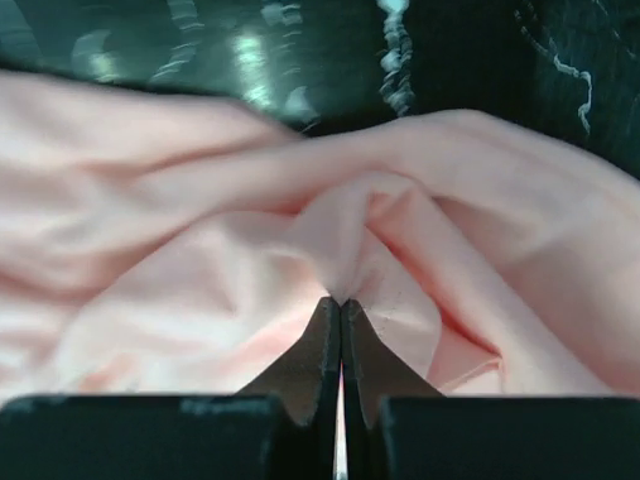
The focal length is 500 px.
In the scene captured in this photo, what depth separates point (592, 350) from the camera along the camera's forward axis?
0.18 m

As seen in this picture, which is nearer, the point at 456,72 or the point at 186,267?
the point at 456,72

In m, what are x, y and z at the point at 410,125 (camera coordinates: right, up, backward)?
(0.030, 0.038, -0.162)

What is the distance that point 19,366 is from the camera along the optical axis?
0.712 ft

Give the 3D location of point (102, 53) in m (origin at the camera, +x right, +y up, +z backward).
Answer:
(-0.077, 0.066, -0.180)

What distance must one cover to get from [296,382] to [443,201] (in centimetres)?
10.5

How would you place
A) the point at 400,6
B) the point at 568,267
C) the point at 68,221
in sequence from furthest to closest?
the point at 68,221
the point at 568,267
the point at 400,6

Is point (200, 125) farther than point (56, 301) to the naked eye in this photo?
No

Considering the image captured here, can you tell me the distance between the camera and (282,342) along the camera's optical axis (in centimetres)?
17.9

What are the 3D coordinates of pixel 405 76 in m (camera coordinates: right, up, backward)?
(0.028, 0.053, -0.160)

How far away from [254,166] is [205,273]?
0.137 feet

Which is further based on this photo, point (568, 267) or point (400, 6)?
point (568, 267)

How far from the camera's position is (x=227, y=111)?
6.94 inches

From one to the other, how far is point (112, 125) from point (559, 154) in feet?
0.51

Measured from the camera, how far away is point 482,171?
0.534 ft

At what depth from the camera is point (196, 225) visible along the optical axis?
0.596 feet

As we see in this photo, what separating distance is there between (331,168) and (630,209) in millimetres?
102

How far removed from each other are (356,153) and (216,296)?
70 millimetres

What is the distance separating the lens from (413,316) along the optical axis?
160 mm

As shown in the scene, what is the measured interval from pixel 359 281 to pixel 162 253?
0.250 feet

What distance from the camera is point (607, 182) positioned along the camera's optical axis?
0.514 ft

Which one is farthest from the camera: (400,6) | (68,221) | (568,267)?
(68,221)

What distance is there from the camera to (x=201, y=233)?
0.18m
